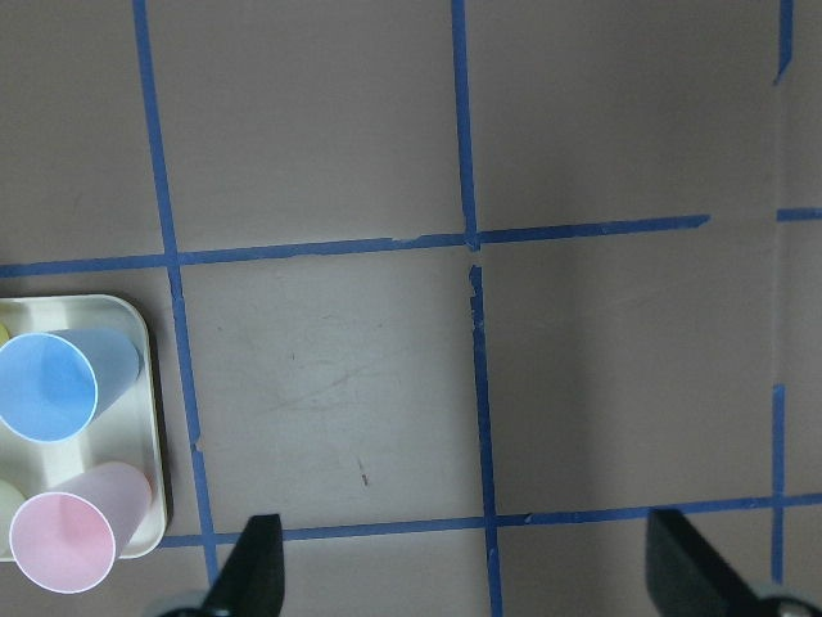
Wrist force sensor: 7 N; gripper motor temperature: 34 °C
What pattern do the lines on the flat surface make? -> The lines form a grid of large rectangles, with a few gaps in it.
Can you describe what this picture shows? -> A white tray holding colored cups sits at the left of a gray surface marked with blue lines, with dark gripper fingers at the bottom edge.
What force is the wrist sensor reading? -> 7 N
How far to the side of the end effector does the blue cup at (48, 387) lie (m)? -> left 0.290
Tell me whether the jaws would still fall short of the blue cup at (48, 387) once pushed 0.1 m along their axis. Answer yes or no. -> Yes.
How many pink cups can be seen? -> There is one pink cup.
